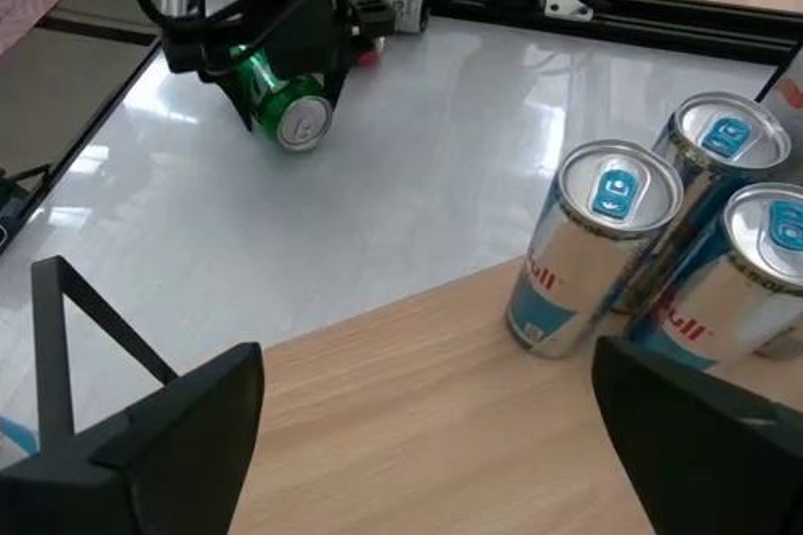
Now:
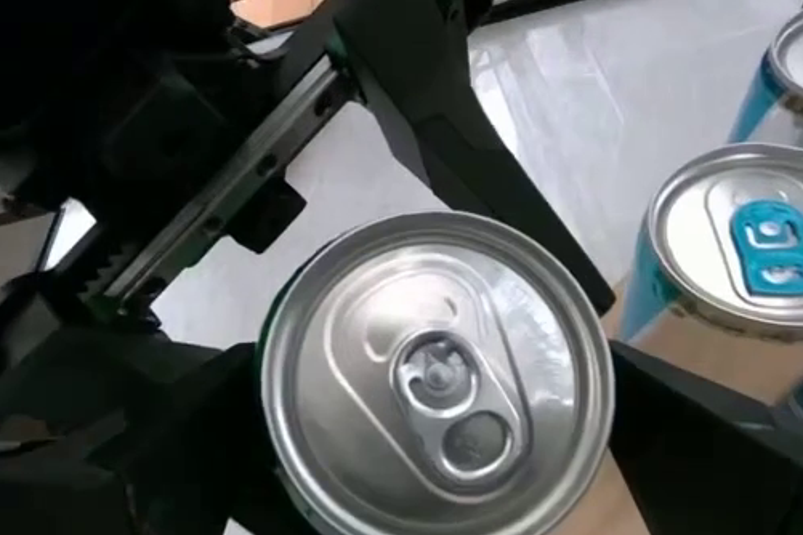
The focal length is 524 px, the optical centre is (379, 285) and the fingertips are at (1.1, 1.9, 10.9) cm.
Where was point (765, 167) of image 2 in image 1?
[634, 157]
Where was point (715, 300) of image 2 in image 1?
[575, 205]
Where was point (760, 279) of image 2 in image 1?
[601, 204]
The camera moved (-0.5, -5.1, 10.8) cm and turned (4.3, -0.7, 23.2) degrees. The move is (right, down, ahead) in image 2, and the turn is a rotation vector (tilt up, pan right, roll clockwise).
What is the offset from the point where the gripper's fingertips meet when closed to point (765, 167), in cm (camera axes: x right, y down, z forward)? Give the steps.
In image 1: (634, 157)
Lens distortion: small
Corrected for the turn = (634, 157) rotated by (-4.3, 0.7, -23.2) degrees = (574, 107)
Shift in x = 574 − 765 = -191 px
Pixels from centre = 574 − 379 = 195 px
Depth = (focal length × move right − pixels from centre × move ahead) / shift = (524 × (-0.5) − 195 × 10.8) / (-191) = (-262 − 2106) / (-191) = -2368 / (-191) = 12.4 cm
Right of the camera ≈ 9.3 cm
Down from the camera ≈ -2.8 cm
From the fingertips = (right, down, depth) − fingertips = (9.3, -2.8, 12.4) − (1.1, 1.9, 10.9) = (8.2, -4.7, 1.5) cm
Between the fingers? no
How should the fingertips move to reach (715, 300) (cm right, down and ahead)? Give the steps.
In image 1: (575, 205)
Lens distortion: small
Corrected for the turn = (575, 205) rotated by (-4.3, 0.7, -23.2) degrees = (540, 173)
Shift in x = 540 − 715 = -175 px
Pixels from centre = 540 − 379 = 161 px
Depth = (focal length × move right − pixels from centre × move ahead) / shift = (524 × (-0.5) − 161 × 10.8) / (-175) = (-262 − 1738.8) / (-175) = -2000.8 / (-175) = 11.4 cm
Right of the camera = (x − centre x) × depth / focal length = (715 − 379) × 11.4 / 524 = 7.3 cm
Down from the camera = (y − centre y) × depth / focal length = (300 − 285) × 11.4 / 524 = 0.3 cm
From the fingertips = (right, down, depth) − fingertips = (7.3, 0.3, 11.4) − (1.1, 1.9, 10.9) = (6.2, -1.6, 0.5) cm
Between the fingers? no
